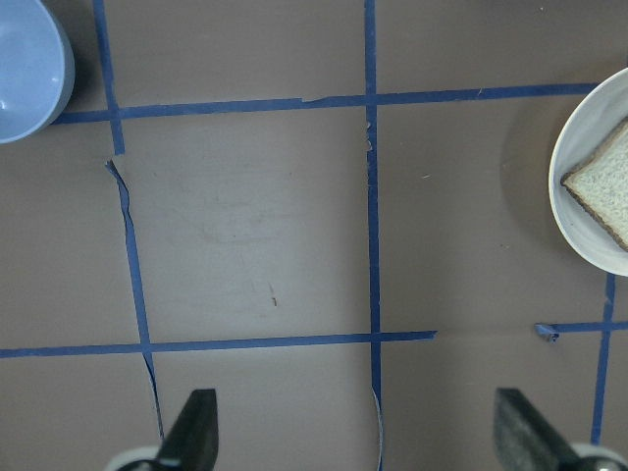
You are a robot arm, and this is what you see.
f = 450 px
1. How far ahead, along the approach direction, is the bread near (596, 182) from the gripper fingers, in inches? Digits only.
10.7
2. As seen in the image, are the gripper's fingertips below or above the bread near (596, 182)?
below
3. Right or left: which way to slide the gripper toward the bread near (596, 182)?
right
